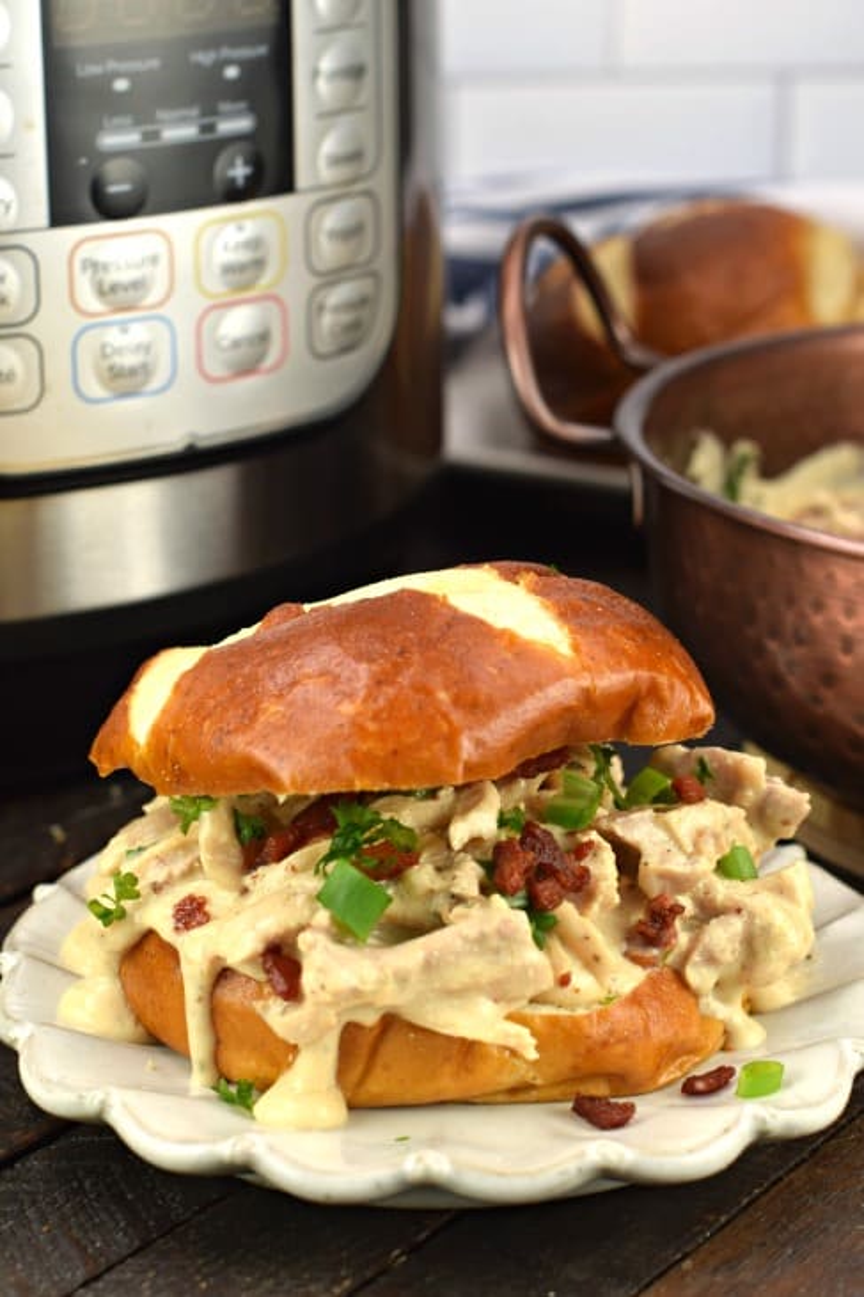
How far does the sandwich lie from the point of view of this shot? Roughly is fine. 546 mm
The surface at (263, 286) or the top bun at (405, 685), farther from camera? the surface at (263, 286)
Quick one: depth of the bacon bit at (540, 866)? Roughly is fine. 545 mm
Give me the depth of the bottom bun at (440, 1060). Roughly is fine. 530 mm
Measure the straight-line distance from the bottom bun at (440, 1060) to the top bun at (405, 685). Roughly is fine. 66 mm
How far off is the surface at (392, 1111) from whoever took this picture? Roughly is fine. 532 mm
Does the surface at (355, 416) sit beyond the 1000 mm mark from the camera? no
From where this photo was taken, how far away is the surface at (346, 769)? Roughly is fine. 524 mm
